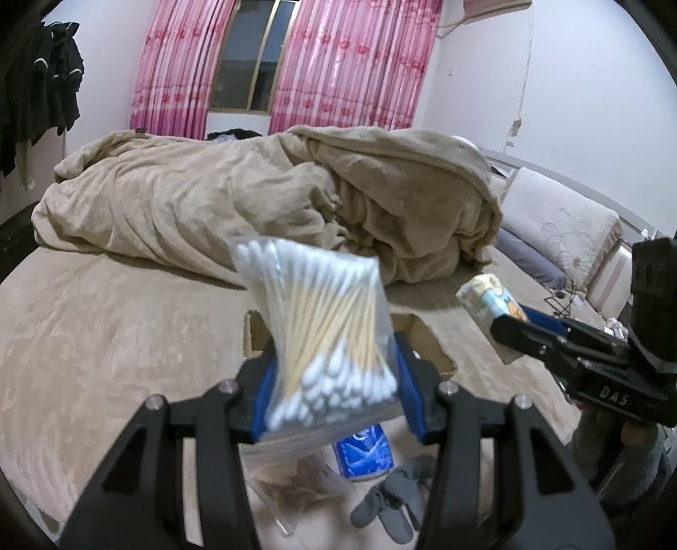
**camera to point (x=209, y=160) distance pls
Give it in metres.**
0.549 m.

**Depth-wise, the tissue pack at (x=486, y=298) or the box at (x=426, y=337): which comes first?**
The nearer one is the tissue pack.

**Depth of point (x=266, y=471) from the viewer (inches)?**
I'd say 7.7 in.

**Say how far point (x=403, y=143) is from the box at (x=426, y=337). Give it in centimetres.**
Somewhere around 30.8 cm.

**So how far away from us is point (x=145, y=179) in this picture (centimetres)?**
Close to 40.5 cm.

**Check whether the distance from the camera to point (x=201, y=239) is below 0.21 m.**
No.

